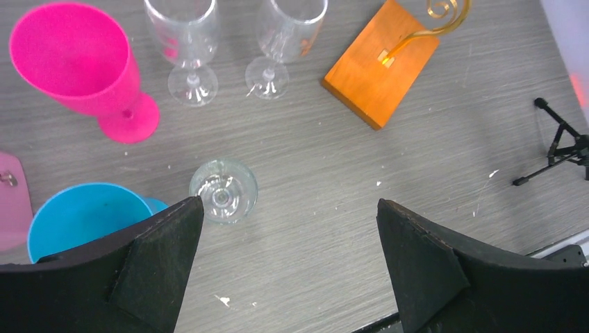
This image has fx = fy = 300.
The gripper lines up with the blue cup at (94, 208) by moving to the left.
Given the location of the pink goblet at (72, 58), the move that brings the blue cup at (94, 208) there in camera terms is 3 centimetres to the left, 14 centimetres up and 2 centimetres forward.
